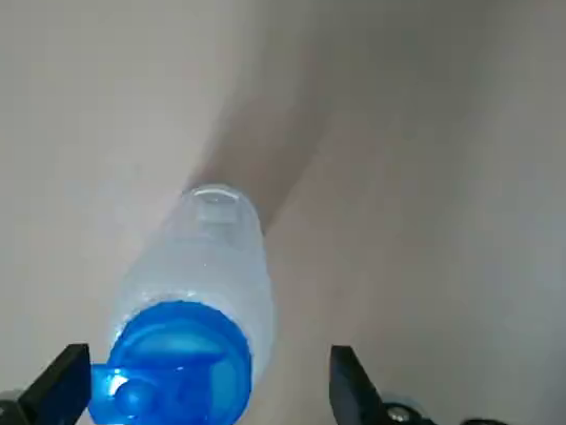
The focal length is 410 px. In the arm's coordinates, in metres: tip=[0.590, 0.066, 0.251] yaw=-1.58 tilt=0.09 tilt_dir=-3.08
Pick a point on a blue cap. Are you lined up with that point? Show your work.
Blue cap: pixel (175, 379)
Where the gripper would land: (214, 338)
Error right in the picture ≈ -0.015 m
Error up in the picture ≈ -0.014 m
Picture right, in the arm's axes = (cos(yaw), sin(yaw)) = (cos(-1.58), sin(-1.58)) = (-0.009, -1.000)
Picture up, in the arm's axes = (-sin(yaw), cos(yaw)) = (1.000, -0.009)
Move = error right × picture right + error up × picture up = -0.015 × (-0.009, -1.000) + (-0.014) × (1.000, -0.009) = (-0.014, 0.015) m
Target = tip + move = (0.590, 0.066) + (-0.014, 0.015) = (0.576, 0.081) m
Distance to move = √((-0.014)² + 0.015²) = 0.021 m
Lined up (within 0.02 m)? 0.021 ≥ 0.02, so no
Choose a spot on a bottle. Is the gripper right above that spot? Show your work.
Bottle: pixel (188, 356)
Where the gripper would land: (214, 338)
Error right in the picture ≈ -0.010 m
Error up in the picture ≈ -0.006 m
Picture right, in the arm's axes = (cos(yaw), sin(yaw)) = (cos(-1.58), sin(-1.58)) = (-0.009, -1.000)
Picture up, in the arm's axes = (-sin(yaw), cos(yaw)) = (1.000, -0.009)
Move = error right × picture right + error up × picture up = -0.010 × (-0.009, -1.000) + (-0.006) × (1.000, -0.009) = (-0.006, 0.010) m
Target = tip + move = (0.590, 0.066) + (-0.006, 0.010) = (0.584, 0.076) m
Distance to move = √((-0.006)² + 0.010²) = 0.012 m
Lined up (within 0.02 m)? 0.012 < 0.02, so yes
